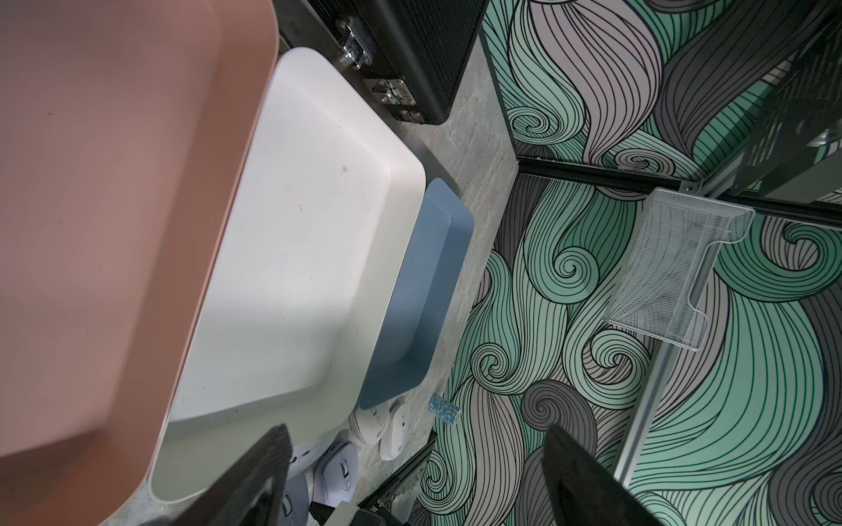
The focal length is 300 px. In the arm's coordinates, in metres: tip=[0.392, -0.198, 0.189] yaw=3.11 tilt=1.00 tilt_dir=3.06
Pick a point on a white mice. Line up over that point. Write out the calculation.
White mice: at (371, 421)
Going straight down, the gripper lands at: (206, 300)
Offset right in the picture ~ 0.137 m
Offset up in the picture ~ -0.284 m
Picture right, in the arm's axes = (cos(yaw), sin(yaw)) = (cos(3.11), sin(3.11)) = (-1.000, 0.032)
Picture up, in the arm's axes = (-sin(yaw), cos(yaw)) = (-0.032, -1.000)
Move = offset right * picture right + offset up * picture up = 0.137 * (-1.000, 0.032) + (-0.284) * (-0.032, -1.000) = (-0.128, 0.288) m
Goal = tip + move = (0.392, -0.198) + (-0.128, 0.288) = (0.264, 0.090) m
Distance to move = sqrt((-0.128)**2 + 0.288**2) = 0.315 m
Already lined up (within 0.02 m)? 0.315 >= 0.02, so no
